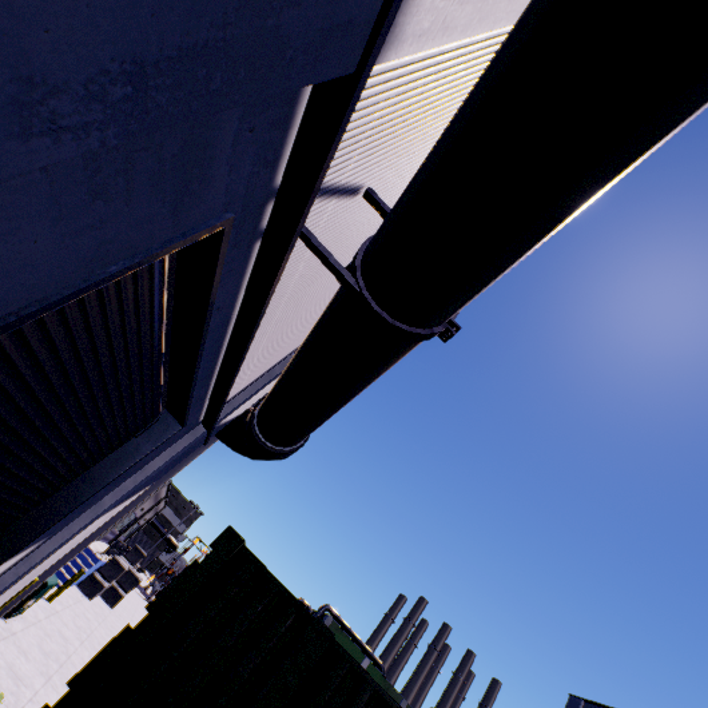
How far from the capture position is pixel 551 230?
113 inches

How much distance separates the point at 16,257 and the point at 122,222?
50 centimetres

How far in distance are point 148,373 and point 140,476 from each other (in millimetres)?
3334

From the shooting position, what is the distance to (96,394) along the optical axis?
14.0 feet

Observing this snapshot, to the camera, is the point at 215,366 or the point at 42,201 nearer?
the point at 42,201

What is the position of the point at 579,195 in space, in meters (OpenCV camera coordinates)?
(1.30, -0.91, 2.55)

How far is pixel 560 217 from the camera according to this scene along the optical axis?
8.95 feet

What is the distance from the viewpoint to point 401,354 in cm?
445

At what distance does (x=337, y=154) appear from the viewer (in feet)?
11.0

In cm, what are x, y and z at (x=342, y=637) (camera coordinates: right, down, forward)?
(-177, 4143, 6055)

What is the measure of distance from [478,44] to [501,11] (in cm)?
79

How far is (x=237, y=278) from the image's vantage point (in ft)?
12.5

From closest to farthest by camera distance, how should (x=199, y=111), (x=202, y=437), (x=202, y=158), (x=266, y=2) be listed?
(x=266, y=2), (x=199, y=111), (x=202, y=158), (x=202, y=437)

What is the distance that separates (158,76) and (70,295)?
4.27 ft

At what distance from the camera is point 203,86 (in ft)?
5.19

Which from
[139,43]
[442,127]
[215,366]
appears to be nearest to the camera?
[139,43]

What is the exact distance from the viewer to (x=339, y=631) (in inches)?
2393

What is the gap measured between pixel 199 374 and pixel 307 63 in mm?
4132

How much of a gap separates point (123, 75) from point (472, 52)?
341 cm

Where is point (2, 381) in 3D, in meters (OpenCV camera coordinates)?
(-2.47, 0.20, 2.92)

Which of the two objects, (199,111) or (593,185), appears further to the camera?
(593,185)

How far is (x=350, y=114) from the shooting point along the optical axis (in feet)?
8.00

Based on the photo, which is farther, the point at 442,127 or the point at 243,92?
the point at 442,127
